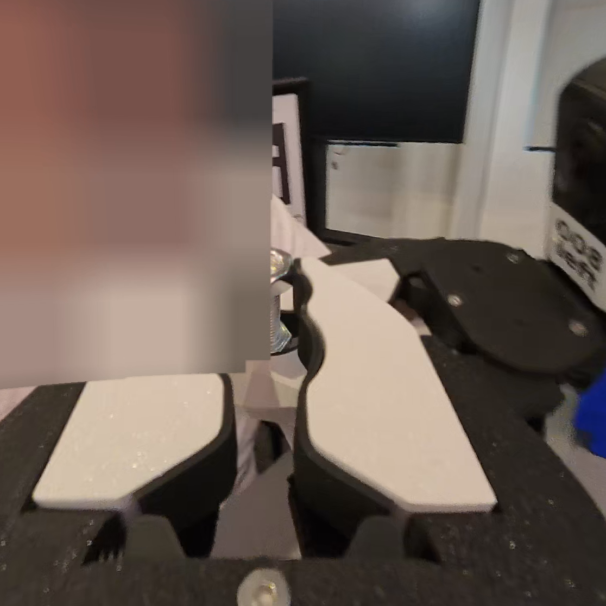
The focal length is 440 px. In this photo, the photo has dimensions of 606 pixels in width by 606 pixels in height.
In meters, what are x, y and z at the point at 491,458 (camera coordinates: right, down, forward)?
(0.029, 0.024, 0.072)

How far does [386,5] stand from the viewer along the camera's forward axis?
151.0 cm

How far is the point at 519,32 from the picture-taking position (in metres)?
2.427

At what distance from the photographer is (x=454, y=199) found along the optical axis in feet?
9.002

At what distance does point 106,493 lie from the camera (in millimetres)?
61

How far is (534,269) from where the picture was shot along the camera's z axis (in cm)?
19.1

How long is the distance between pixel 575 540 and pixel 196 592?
5.0 cm

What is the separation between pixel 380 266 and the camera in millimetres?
193

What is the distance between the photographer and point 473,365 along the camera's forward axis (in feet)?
0.529

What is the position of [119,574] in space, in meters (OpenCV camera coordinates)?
(-0.021, 0.031, 0.049)

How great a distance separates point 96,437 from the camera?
69mm

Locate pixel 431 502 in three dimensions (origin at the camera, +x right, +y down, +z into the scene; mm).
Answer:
(18, 28, 65)

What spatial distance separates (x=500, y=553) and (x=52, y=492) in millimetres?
61

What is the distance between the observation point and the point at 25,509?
58 millimetres
